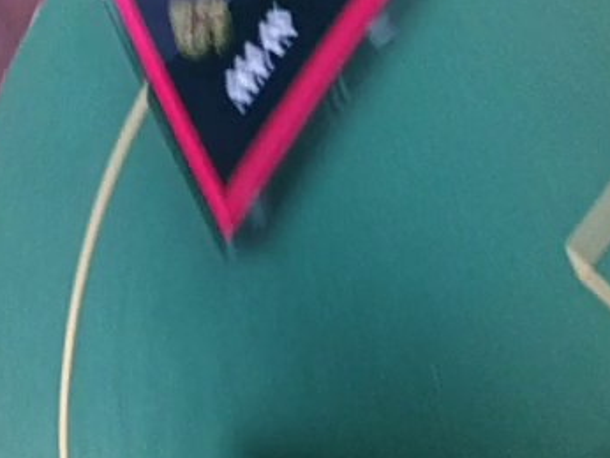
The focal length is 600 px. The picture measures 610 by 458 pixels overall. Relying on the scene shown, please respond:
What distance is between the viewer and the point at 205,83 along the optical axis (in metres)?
0.108

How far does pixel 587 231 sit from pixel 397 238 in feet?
0.125

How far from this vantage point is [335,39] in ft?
0.347

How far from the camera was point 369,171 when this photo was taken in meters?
0.114

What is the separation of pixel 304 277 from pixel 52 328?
5.4cm

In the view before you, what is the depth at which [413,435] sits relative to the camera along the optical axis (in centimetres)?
10.8

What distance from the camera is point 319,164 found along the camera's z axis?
0.115 metres

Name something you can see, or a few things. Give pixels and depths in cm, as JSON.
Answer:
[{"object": "green mat", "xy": [485, 330], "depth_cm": 10.9}, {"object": "red triangle marker", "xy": [245, 66], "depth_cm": 10.7}]

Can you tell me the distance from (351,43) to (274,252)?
0.042 m

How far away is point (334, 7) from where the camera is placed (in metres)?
0.106

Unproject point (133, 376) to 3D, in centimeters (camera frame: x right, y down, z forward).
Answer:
(-3.5, 2.9, 11.4)

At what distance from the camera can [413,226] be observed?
0.112 metres

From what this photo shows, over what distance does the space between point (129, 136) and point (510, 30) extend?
0.267 ft

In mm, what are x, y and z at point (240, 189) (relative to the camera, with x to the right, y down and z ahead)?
(-11, -7, 105)

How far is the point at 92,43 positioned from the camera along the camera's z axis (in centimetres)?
12.2
